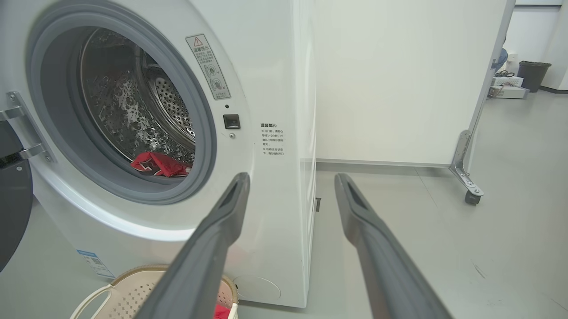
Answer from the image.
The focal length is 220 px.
Question: More than 19 in between the camera and the spot at <451, 120>? Reply YES or NO.
Answer: YES

Question: How far away does the spot at <436, 225> sit from the point where this was shot? [inches] Round it.
Answer: 26

Question: closer one? the spot at <69, 152> / the spot at <367, 72>
Answer: spot at <69, 152>

Question: what is the distance from camera to the spot at <124, 123> minus the distance to the spot at <186, 35>
[inches] Round it.
Answer: 13

Question: How much is the distance from the spot at <367, 72> to the spot at <69, 152>? [inches] Round it.
Answer: 32

Question: From this vantage point, how far off is the spot at <498, 105>? [inches] Round it.
Answer: 67

